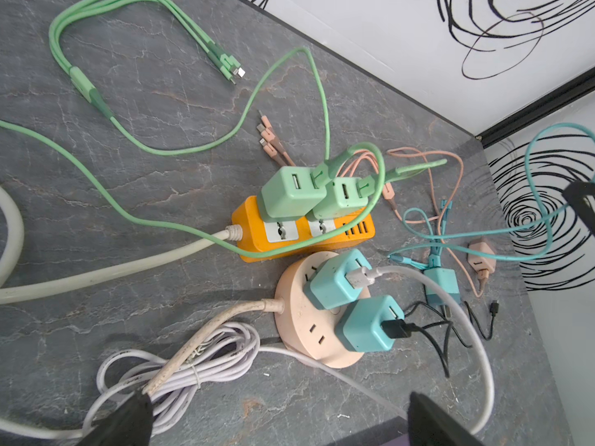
Query: find the forward offset of the orange power strip @ (x=259, y=236) from the fingertips along the tool axis
Tell me briefly.
Result: 5.9 inches forward.
Query: How far across, left or right, is the orange power strip @ (x=259, y=236) from the jaws? Tell me briefly.
Result: 0.6 inches to the left, more or less.
Query: I want to know the distance between the gripper fingertips and the black lead @ (x=399, y=329). Tell me briefly.
Result: The black lead @ (x=399, y=329) is 5.6 inches away.
